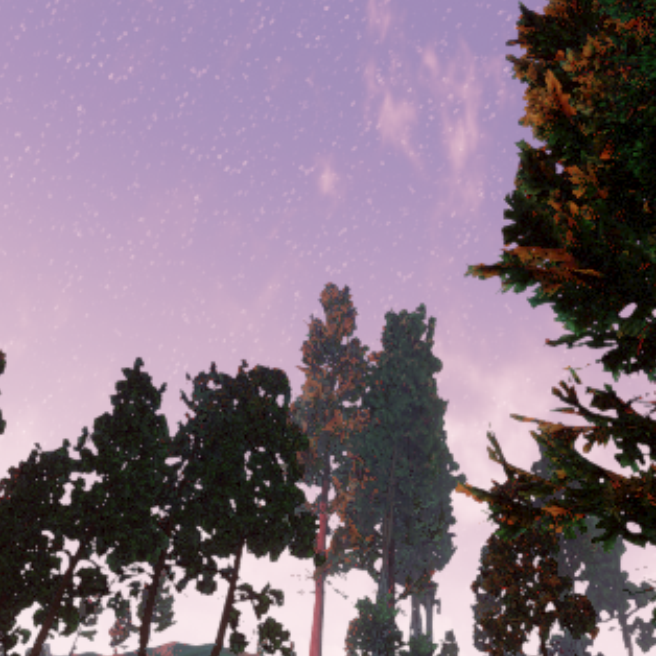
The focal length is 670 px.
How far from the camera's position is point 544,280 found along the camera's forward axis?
1429 inches

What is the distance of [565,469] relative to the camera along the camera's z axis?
3265 cm

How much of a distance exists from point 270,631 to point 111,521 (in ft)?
59.1

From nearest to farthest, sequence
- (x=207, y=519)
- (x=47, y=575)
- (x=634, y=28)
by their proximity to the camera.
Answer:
(x=634, y=28)
(x=47, y=575)
(x=207, y=519)

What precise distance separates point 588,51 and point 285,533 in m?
50.6

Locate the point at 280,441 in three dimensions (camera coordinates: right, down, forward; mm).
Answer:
(-4446, 9728, 65086)

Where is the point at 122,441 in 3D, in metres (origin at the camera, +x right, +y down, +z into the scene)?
(-17.23, 8.81, 58.25)

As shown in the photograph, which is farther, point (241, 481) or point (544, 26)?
point (241, 481)

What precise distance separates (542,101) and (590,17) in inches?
483

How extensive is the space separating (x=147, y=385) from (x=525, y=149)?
3850 centimetres

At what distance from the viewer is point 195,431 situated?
6843cm

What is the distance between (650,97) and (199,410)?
50031 mm

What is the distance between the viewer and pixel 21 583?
5445 centimetres

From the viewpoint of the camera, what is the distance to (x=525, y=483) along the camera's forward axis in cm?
3239

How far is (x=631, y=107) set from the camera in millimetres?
28949

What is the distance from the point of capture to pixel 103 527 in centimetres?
5307

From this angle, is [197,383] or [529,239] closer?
[529,239]

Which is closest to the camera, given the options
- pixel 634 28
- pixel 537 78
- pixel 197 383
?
pixel 634 28

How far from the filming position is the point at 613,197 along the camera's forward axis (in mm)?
34592

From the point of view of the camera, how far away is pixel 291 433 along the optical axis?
65.2m

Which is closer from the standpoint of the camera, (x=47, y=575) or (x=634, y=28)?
(x=634, y=28)

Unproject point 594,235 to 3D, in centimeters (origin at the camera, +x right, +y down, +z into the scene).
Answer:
(1582, -585, 3995)

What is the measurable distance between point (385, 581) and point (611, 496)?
65.8 metres
